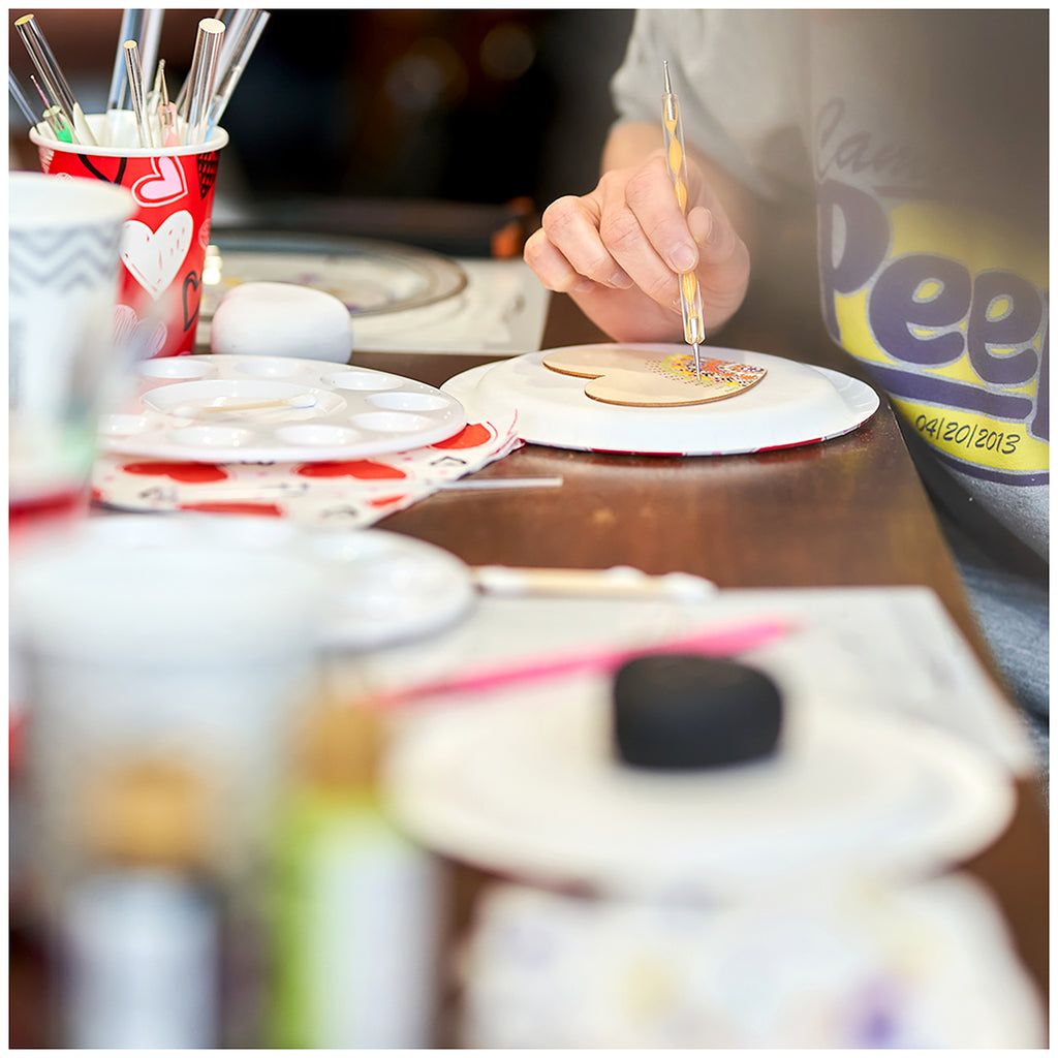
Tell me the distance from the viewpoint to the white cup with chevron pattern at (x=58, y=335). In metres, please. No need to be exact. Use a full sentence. Looking through the camera, the white cup with chevron pattern at (x=58, y=335) is about 0.74 m away.
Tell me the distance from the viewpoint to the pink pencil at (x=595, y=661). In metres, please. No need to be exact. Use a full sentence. Looking through the camera, the pink pencil at (x=595, y=661) is about 0.72 m away.
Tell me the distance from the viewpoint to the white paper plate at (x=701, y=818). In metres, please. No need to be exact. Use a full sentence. Looking through the camera, the white paper plate at (x=701, y=818) is about 0.62 m away.
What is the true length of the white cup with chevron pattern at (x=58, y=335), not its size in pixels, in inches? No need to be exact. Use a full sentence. Tip to tip, the white cup with chevron pattern at (x=58, y=335) measures about 5 in.
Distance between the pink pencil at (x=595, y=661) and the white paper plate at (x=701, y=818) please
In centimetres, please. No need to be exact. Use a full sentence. Taking depth into account, the pink pencil at (x=595, y=661) and the white paper plate at (x=701, y=818) are 11 cm apart.
